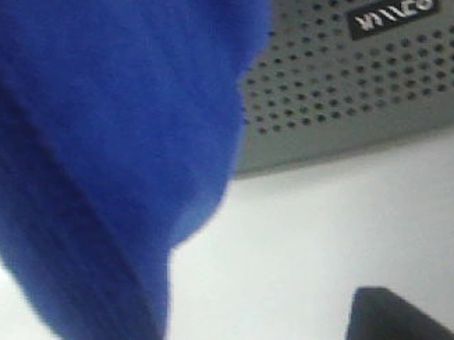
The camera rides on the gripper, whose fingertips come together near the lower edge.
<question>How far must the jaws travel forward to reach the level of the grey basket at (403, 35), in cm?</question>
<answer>Approximately 28.7 cm</answer>
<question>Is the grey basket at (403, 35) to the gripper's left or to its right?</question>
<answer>Right</answer>
